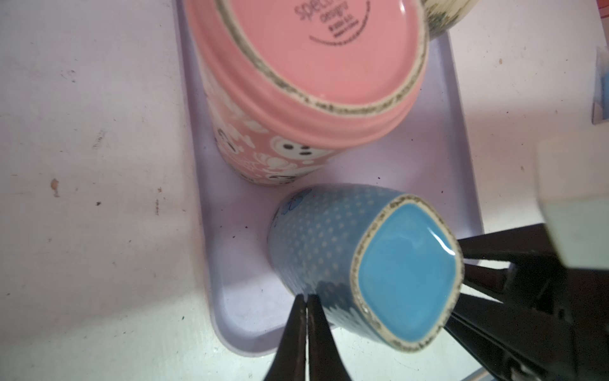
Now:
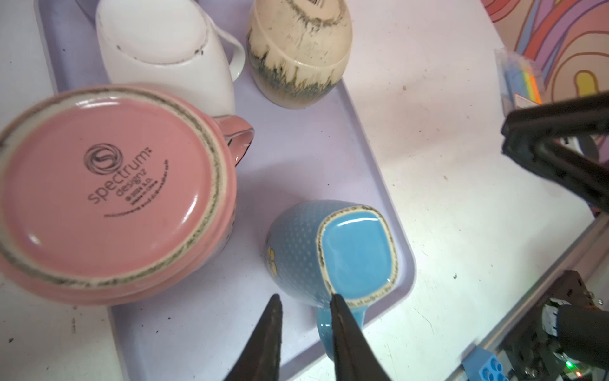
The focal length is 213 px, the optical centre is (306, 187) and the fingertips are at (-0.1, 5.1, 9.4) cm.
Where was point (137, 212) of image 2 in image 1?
[338, 47]
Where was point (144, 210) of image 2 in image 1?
[345, 48]
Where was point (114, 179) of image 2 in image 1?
[319, 1]
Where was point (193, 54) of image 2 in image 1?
out of view
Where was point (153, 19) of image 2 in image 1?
out of view
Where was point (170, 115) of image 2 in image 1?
out of view
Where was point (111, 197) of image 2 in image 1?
[315, 19]
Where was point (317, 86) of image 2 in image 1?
[443, 18]
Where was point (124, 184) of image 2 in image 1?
[327, 10]
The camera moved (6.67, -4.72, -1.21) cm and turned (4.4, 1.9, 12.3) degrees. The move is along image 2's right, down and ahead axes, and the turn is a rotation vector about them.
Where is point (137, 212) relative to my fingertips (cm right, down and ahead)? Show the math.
In image 1: (338, 47)
Lens distortion: small
Corrected for the turn = (338, 47) rotated by (-4.4, -1.9, -12.3) degrees = (302, 67)
Disparity in x = 302 - 137 = 165 px
Pixels from centre = 302 - 306 = -4 px
Depth = (focal length × move right - pixels from centre × move ahead) / disparity = (213 × 6.67 - (-4) × (-1.21)) / 165 = (1420.71 - 4.84) / 165 = 1415.87 / 165 = 8.6 cm
Right of the camera = (x - centre x) × depth / focal length = (137 - 306) × 8.6 / 213 = -6.8 cm
Down from the camera = (y - centre y) × depth / focal length = (212 - 187) × 8.6 / 213 = 1.0 cm
From the fingertips = (right, down, depth) - fingertips = (-6.8, 1.0, 8.6) - (-0.1, 5.1, 9.4) = (-6.7, -4.1, -0.8) cm
Between the fingers? no
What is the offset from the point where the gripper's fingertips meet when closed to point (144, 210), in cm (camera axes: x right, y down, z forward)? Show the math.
In image 1: (345, 48)
Lens distortion: small
Corrected for the turn = (345, 48) rotated by (-4.4, -1.9, -12.3) degrees = (309, 67)
Disparity in x = 309 - 144 = 165 px
Pixels from centre = 309 - 306 = 3 px
Depth = (focal length × move right - pixels from centre × move ahead) / disparity = (213 × 6.67 - 3 × (-1.21)) / 165 = (1420.71 - (-3.63)) / 165 = 1424.34 / 165 = 8.6 cm
Right of the camera = (x - centre x) × depth / focal length = (144 - 306) × 8.6 / 213 = -6.5 cm
Down from the camera = (y - centre y) × depth / focal length = (210 - 187) × 8.6 / 213 = 0.9 cm
From the fingertips = (right, down, depth) - fingertips = (-6.5, 0.9, 8.6) - (-0.1, 5.1, 9.4) = (-6.4, -4.2, -0.8) cm
Between the fingers? no
